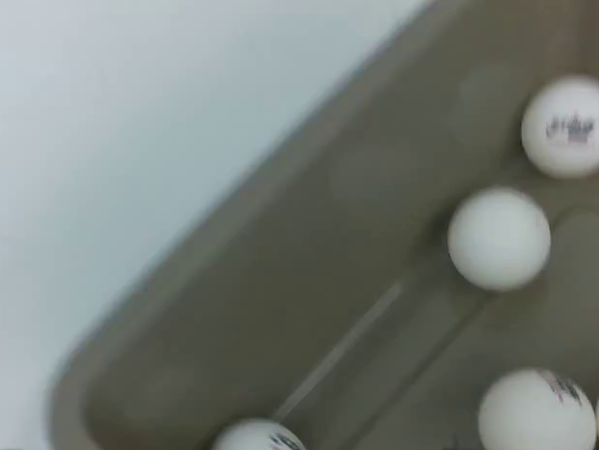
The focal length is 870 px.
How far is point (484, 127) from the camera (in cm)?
37.7
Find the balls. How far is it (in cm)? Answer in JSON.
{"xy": [499, 239], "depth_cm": 35.0}
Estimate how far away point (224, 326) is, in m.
0.332
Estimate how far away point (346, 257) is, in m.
0.360
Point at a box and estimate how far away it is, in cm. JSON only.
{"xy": [131, 361], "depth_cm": 30.9}
